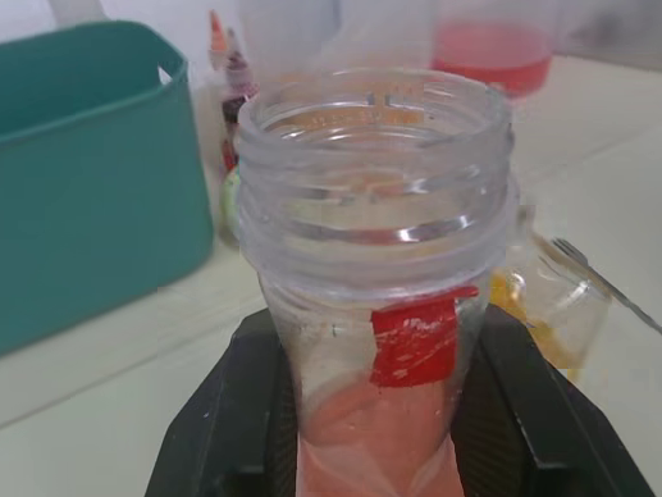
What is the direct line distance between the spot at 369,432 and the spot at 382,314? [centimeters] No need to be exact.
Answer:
Approx. 2 cm.
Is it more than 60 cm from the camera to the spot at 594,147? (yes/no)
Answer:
No.
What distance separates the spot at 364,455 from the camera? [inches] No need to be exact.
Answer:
Approx. 3 in.
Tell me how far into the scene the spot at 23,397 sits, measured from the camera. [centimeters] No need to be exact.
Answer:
Approx. 32 cm.
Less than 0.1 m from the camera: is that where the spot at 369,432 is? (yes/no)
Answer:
Yes.
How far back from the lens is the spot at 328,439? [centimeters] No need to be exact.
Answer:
Approx. 8 cm.
